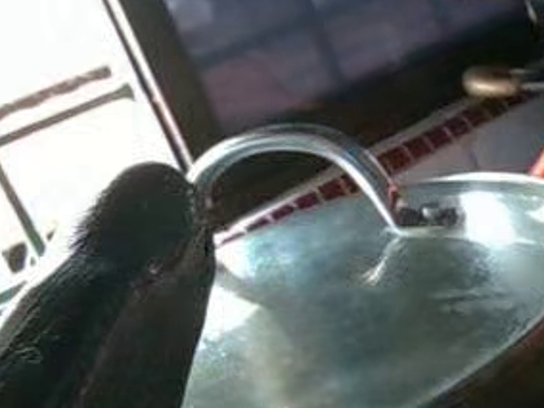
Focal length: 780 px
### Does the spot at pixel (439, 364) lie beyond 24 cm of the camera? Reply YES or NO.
NO.

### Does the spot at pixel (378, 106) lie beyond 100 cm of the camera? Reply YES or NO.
NO.

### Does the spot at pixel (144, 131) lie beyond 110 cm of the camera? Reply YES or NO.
NO.

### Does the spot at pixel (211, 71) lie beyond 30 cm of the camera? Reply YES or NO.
YES.

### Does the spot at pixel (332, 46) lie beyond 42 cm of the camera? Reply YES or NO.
YES.

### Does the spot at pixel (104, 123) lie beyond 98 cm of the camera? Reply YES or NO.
NO.

